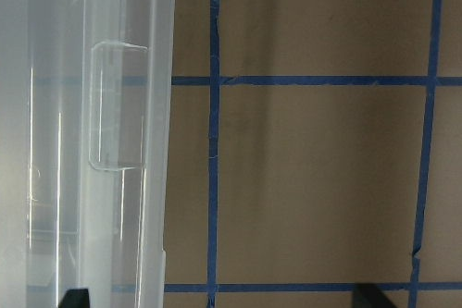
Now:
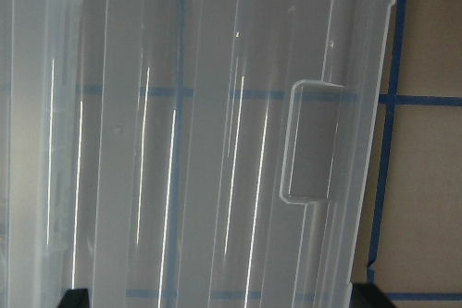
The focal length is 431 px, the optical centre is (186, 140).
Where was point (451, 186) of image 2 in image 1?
out of view
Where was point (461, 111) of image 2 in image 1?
out of view
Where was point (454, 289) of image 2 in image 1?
out of view
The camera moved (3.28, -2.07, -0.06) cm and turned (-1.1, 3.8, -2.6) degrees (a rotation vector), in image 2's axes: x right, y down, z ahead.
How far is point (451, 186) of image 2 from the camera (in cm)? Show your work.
In image 1: out of view, so can't triangulate
Depth ≈ 50.1 cm
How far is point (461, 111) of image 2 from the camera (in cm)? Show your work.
In image 1: out of view, so can't triangulate
Depth ≈ 48.6 cm
